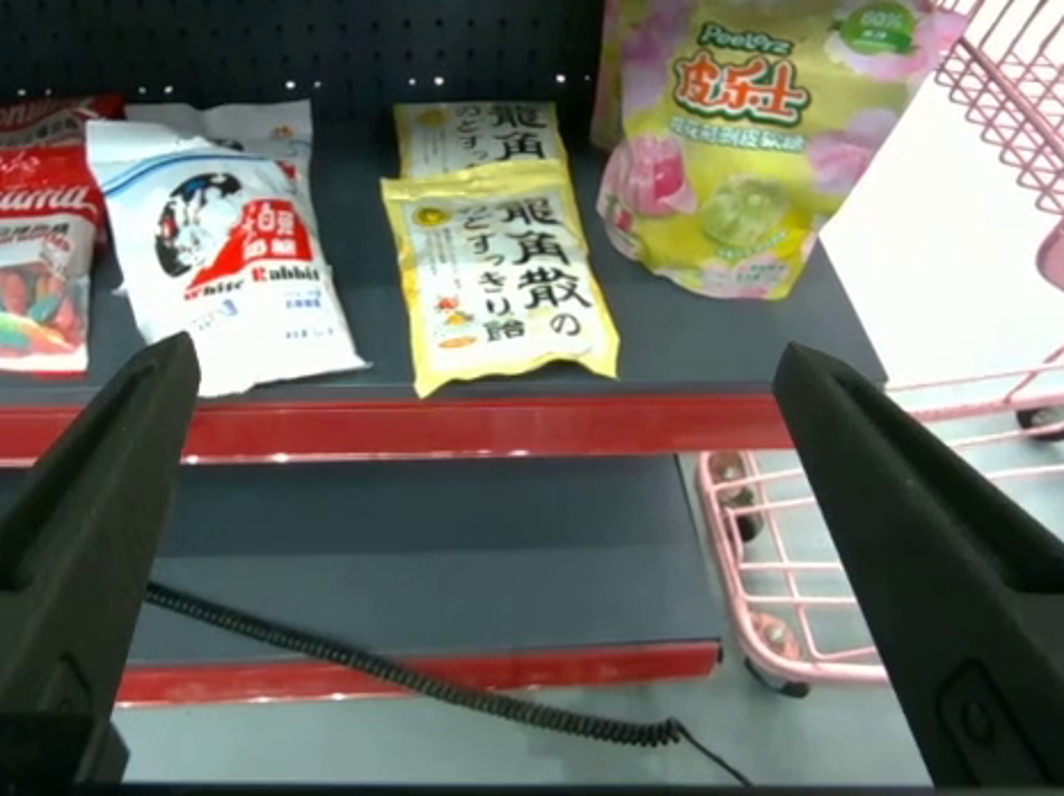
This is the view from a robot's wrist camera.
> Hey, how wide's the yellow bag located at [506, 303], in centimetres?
12.2 centimetres.
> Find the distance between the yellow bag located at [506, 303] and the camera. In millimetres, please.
467 millimetres.
